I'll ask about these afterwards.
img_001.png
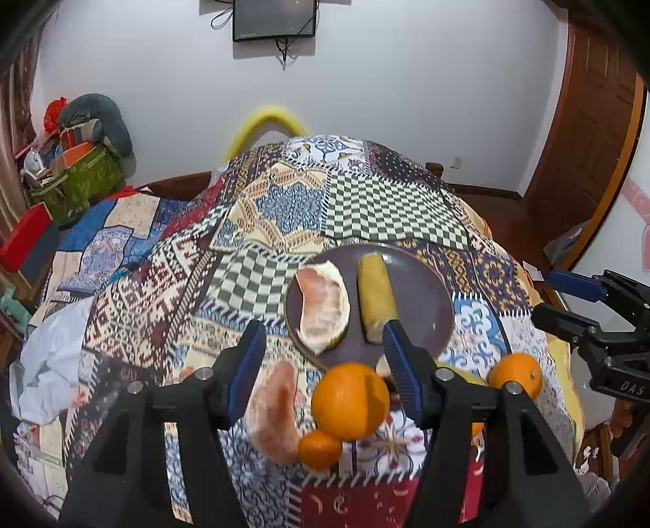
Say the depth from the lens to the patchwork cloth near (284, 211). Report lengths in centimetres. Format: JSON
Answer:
{"result_cm": 41.6}
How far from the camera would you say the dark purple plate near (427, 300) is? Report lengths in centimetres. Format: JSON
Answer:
{"result_cm": 28.4}
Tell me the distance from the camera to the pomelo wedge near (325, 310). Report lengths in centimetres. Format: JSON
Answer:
{"result_cm": 25.4}
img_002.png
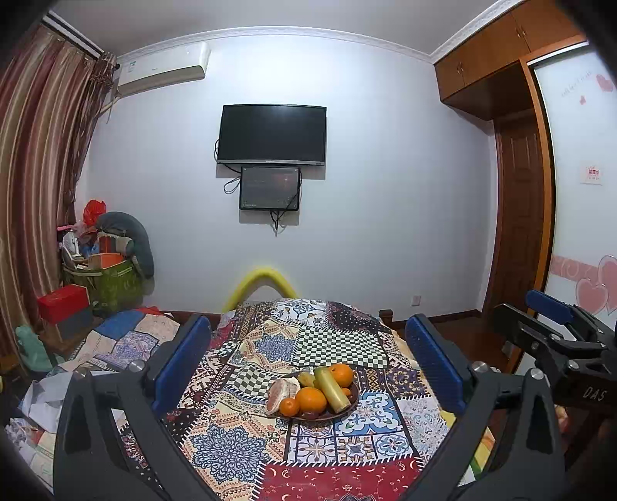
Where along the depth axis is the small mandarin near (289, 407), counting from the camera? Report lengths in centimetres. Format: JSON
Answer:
{"result_cm": 35.8}
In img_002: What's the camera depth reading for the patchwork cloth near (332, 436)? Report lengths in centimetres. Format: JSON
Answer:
{"result_cm": 32.7}
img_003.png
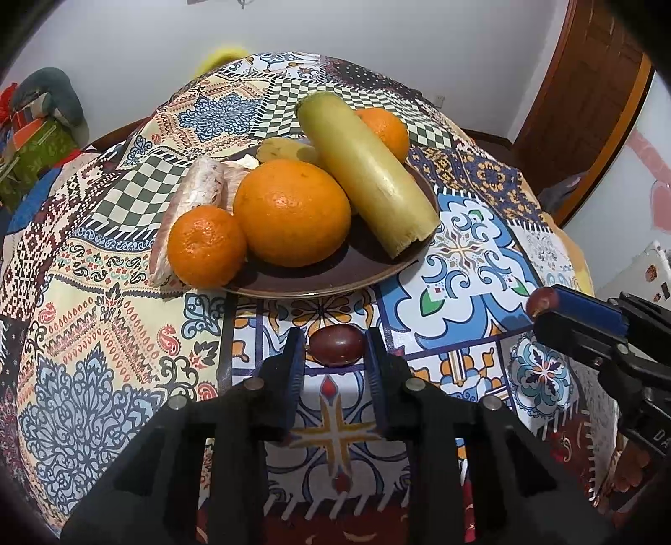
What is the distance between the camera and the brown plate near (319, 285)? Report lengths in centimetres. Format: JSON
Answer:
{"result_cm": 12.2}
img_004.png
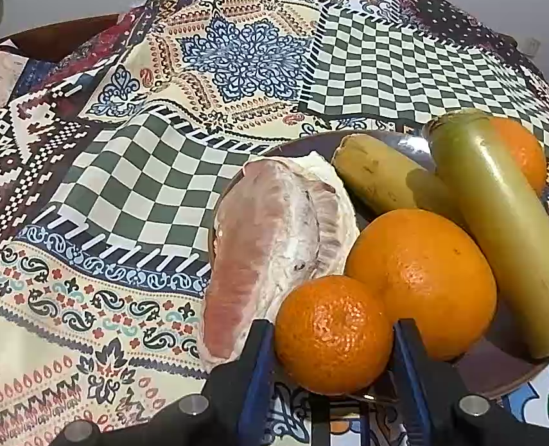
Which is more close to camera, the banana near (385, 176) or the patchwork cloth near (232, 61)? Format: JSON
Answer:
{"result": "banana"}
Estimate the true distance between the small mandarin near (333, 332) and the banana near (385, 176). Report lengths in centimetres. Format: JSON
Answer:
{"result_cm": 11.7}
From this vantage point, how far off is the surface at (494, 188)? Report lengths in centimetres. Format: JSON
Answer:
{"result_cm": 13.8}
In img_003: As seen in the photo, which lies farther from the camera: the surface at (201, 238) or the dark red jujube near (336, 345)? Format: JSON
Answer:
{"result": "dark red jujube near (336, 345)"}
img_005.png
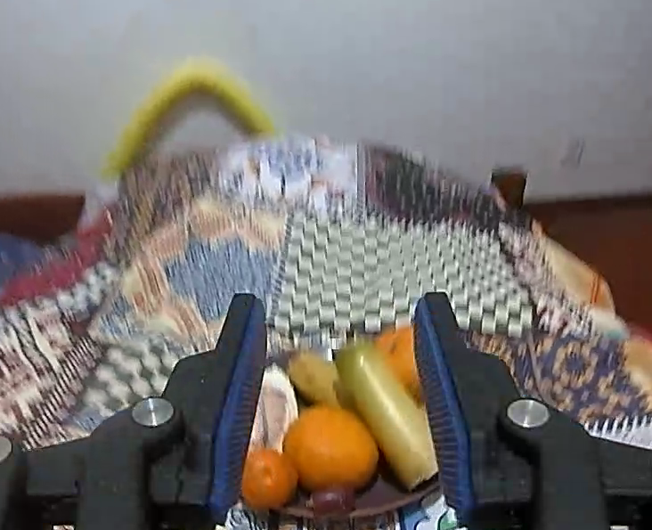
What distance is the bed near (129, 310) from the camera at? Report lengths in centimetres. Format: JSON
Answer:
{"result_cm": 51.0}
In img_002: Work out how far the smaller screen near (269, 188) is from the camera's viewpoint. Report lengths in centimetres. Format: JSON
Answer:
{"result_cm": 148.9}
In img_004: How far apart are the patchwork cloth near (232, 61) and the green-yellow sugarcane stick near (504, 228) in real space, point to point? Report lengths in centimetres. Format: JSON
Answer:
{"result_cm": 27.5}
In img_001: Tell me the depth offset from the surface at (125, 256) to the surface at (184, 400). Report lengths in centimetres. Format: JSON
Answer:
{"result_cm": -50.7}
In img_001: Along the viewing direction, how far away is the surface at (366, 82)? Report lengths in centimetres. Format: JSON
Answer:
{"result_cm": 108.2}
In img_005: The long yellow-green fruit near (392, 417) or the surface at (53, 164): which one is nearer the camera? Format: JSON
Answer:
{"result": "long yellow-green fruit near (392, 417)"}
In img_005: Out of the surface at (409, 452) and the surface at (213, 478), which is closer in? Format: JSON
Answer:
{"result": "surface at (213, 478)"}
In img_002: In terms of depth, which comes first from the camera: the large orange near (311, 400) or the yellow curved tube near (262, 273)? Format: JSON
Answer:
{"result": "large orange"}
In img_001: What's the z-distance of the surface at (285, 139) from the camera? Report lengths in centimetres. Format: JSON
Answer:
{"result_cm": 126.4}
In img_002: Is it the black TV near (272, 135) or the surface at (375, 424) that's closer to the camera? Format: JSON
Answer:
{"result": "surface at (375, 424)"}
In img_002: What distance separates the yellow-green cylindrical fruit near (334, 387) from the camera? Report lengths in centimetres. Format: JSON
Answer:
{"result_cm": 40.3}
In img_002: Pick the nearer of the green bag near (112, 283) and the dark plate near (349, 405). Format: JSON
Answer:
{"result": "dark plate"}
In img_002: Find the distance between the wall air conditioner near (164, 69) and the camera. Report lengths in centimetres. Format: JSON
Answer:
{"result_cm": 115.9}
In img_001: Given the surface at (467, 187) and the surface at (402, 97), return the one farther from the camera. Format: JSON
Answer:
{"result": "surface at (467, 187)"}
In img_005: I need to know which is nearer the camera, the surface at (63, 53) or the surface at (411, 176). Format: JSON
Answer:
{"result": "surface at (411, 176)"}
